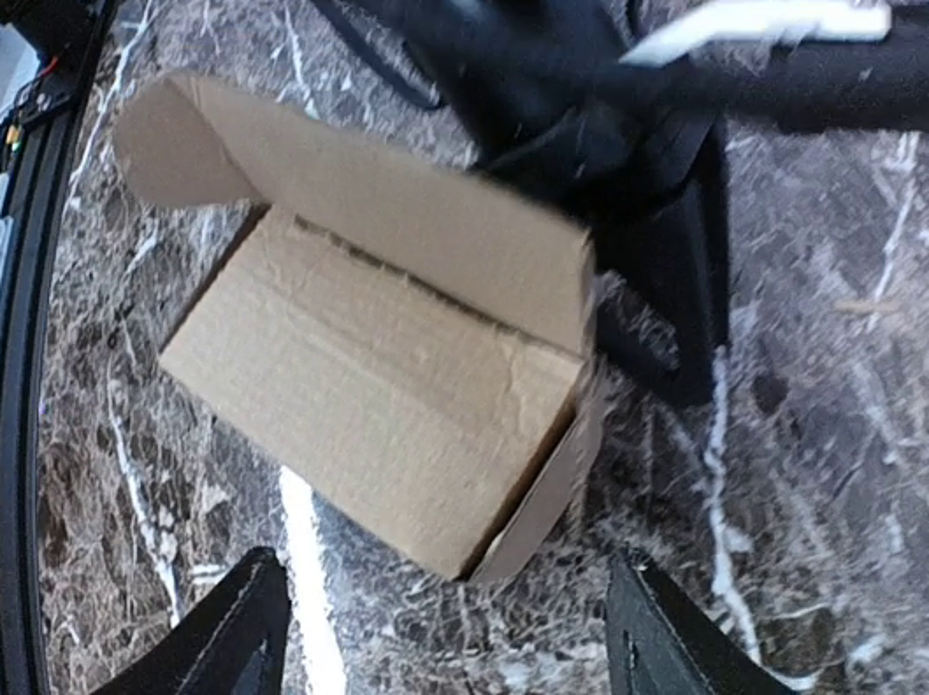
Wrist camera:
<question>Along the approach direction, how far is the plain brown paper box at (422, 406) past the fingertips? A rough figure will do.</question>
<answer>Looks like 0.05m.</answer>
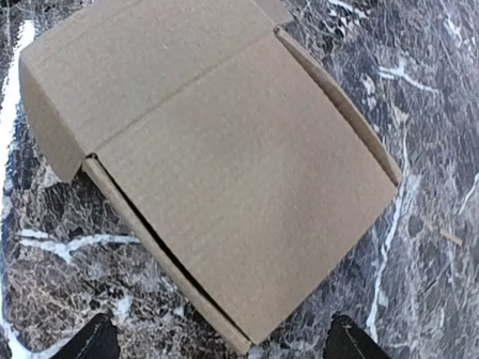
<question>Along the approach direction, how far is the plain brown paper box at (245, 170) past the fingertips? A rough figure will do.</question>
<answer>Looks like 0.07m.</answer>
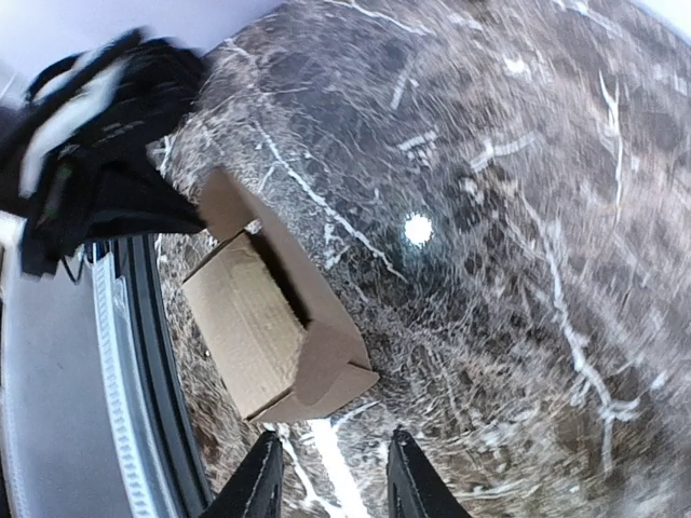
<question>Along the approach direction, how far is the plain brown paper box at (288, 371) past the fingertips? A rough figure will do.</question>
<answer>Looks like 0.09m.</answer>
